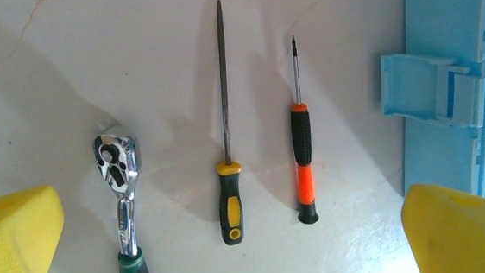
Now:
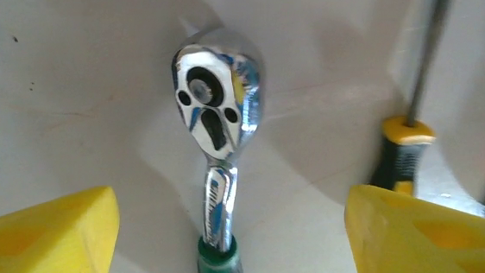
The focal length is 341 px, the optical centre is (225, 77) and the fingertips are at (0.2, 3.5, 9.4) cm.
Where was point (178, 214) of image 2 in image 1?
[105, 239]
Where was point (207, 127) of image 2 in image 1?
[113, 175]
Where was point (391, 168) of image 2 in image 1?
[224, 191]
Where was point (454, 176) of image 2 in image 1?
[271, 193]
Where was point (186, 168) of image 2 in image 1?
[108, 208]
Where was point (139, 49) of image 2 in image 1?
[76, 140]
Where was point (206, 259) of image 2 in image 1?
[122, 262]
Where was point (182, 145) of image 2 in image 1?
[104, 193]
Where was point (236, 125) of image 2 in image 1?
[126, 171]
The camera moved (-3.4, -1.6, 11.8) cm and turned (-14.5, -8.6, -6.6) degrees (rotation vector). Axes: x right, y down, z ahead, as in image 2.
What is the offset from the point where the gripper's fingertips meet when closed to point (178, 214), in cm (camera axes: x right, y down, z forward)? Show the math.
In image 1: (105, 239)
Lens distortion: small
Without the rotation = (105, 239) rotated by (14.5, 8.6, 6.6) degrees = (156, 128)
Disparity in y = 128 - 214 = -86 px
Pixels from centre = 128 - 77 = 51 px
Depth = (focal length × move down - pixels from centre × move ahead) / disparity = (341 × (-1.6) - 51 × 11.8) / (-86) = (-545.6 - 601.8) / (-86) = -1147.4 / (-86) = 13.3 cm
Right of the camera = (x - centre x) × depth / focal length = (178 - 225) × 13.3 / 341 = -1.8 cm
Down from the camera = (y - centre y) × depth / focal length = (214 - 77) × 13.3 / 341 = 5.3 cm
From the fingertips = (right, down, depth) - fingertips = (-1.8, 5.3, 13.3) - (0.2, 3.5, 9.4) = (-2.0, 1.8, 3.9) cm
Between the fingers? no
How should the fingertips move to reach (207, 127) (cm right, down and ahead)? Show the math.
In image 1: (113, 175)
Lens distortion: small
Without the rotation = (113, 175) rotated by (14.5, 8.6, 6.6) degrees = (165, 75)
Disparity in y = 75 - 127 = -52 px
Pixels from centre = 75 - 77 = -2 px
Depth = (focal length × move down - pixels from centre × move ahead) / disparity = (341 × (-1.6) - (-2) × 11.8) / (-52) = (-545.6 - (-23.6)) / (-52) = -522 / (-52) = 10.0 cm
Right of the camera = (x - centre x) × depth / focal length = (207 - 225) × 10.0 / 341 = -0.5 cm
Down from the camera = (y - centre y) × depth / focal length = (127 - 77) × 10.0 / 341 = 1.5 cm
From the fingertips = (right, down, depth) - fingertips = (-0.5, 1.5, 10.0) - (0.2, 3.5, 9.4) = (-0.7, -2.0, 0.6) cm
Between the fingers? maybe
